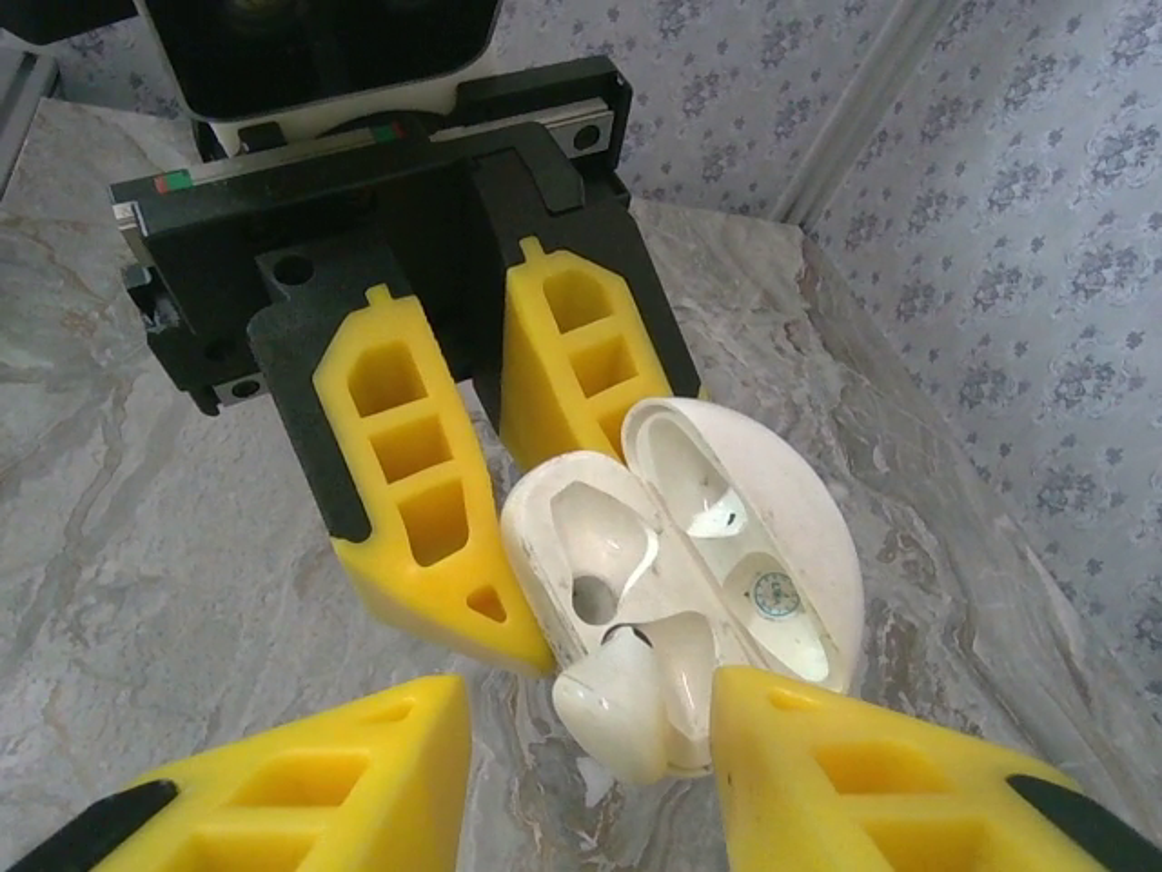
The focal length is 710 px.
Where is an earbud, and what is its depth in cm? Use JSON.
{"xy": [607, 698], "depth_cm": 8.3}
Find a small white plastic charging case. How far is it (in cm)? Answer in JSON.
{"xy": [676, 564], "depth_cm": 10.0}
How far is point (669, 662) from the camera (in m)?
0.096
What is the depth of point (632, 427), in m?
0.103
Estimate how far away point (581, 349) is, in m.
0.118
